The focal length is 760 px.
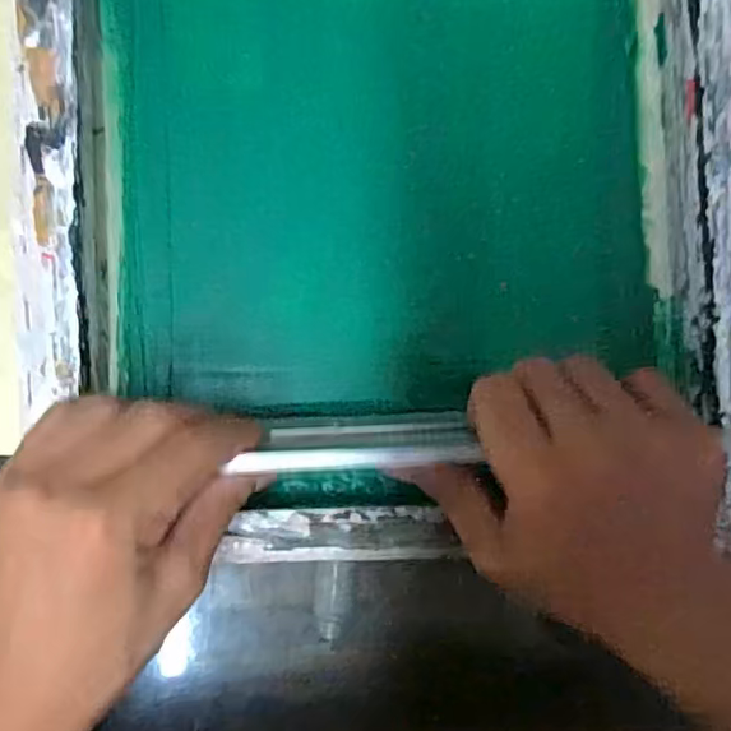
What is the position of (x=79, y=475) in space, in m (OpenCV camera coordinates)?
(-0.094, 0.037, 0.241)

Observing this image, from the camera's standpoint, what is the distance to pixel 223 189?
389 millimetres

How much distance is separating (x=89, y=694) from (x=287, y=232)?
0.780ft

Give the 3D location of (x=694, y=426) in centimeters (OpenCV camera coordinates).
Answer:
(12.1, 2.5, 28.7)

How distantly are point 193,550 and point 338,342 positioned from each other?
15.2 centimetres

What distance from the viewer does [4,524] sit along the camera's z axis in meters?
0.242

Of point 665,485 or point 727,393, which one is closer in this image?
point 665,485

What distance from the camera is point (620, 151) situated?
413mm

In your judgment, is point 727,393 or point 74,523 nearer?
point 74,523

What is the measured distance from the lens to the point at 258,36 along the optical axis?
396 millimetres

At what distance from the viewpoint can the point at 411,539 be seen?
0.349 meters

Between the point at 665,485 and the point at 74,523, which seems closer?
the point at 74,523

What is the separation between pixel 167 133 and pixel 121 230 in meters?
0.054

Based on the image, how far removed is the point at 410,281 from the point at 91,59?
195 millimetres

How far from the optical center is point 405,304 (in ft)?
1.292

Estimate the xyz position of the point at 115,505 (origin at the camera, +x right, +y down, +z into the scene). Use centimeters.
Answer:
(-8.1, 4.7, 23.8)

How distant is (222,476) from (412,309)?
15.1 centimetres

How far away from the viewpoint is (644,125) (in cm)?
42.8

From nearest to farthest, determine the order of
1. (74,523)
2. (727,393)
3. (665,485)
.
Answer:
(74,523)
(665,485)
(727,393)

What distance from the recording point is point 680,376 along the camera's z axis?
0.403 meters

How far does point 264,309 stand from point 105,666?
19.7 centimetres

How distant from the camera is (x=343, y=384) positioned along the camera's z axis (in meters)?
0.388

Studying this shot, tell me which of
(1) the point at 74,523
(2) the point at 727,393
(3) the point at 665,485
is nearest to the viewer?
(1) the point at 74,523
